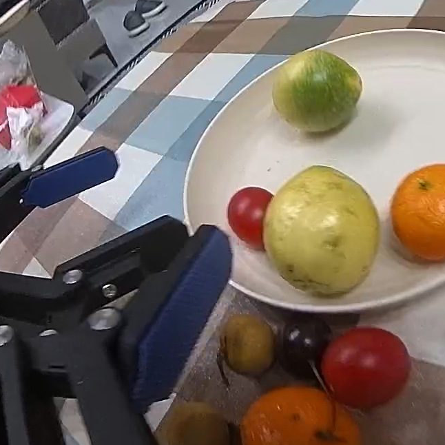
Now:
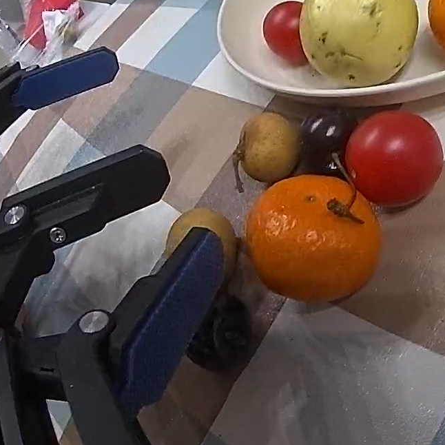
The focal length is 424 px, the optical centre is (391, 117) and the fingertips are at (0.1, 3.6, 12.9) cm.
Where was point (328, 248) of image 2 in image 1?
out of view
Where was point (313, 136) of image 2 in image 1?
[291, 344]
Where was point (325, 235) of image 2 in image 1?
out of view
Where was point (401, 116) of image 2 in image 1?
[371, 335]
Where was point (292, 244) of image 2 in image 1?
out of view
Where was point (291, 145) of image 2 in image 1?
[271, 349]
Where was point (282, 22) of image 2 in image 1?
[246, 211]
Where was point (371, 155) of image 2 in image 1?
[346, 369]
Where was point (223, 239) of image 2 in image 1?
[217, 427]
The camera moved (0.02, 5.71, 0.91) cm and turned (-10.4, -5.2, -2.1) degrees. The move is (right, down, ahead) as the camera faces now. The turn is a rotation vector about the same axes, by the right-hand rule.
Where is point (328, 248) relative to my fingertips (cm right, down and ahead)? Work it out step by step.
In image 1: out of view, so can't triangulate
Estimated depth ≈ 12.3 cm
Right of the camera ≈ -1.9 cm
Down from the camera ≈ 4.0 cm
Offset = (right, down, depth) - fingertips = (-1.9, 4.0, 12.3) - (0.1, 3.6, 12.9) = (-2.0, 0.4, -0.6) cm
Between the fingers? maybe
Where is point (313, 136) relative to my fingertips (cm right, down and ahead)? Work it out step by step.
In image 1: (291, 344)
Lens distortion: too large to triangulate
Estimated depth ≈ 16.4 cm
Right of the camera = (x - centre x) · depth / focal length = (313 - 391) · 16.4 / 424 = -3.0 cm
Down from the camera = (y - centre y) · depth / focal length = (136 - 117) · 16.4 / 424 = 0.7 cm
Offset = (right, down, depth) - fingertips = (-3.0, 0.7, 16.4) - (0.1, 3.6, 12.9) = (-3.1, -2.9, 3.5) cm
Between the fingers? no
